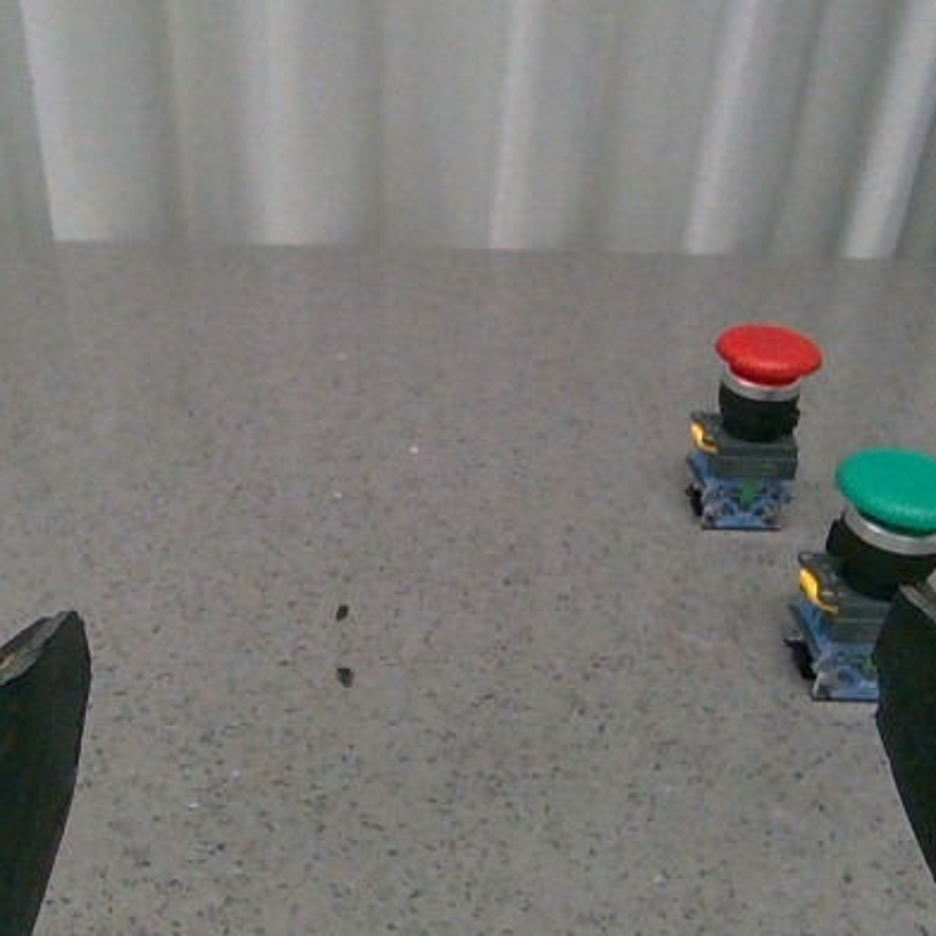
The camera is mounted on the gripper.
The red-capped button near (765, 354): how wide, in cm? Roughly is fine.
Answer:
My estimate is 4 centimeters.
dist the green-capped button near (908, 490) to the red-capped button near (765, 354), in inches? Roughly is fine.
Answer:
Approximately 4 inches.
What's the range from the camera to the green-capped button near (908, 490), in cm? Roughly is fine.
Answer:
The green-capped button near (908, 490) sits about 27 centimeters away.
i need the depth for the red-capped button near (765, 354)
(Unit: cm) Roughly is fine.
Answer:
It's roughly 35 centimeters from the lens.
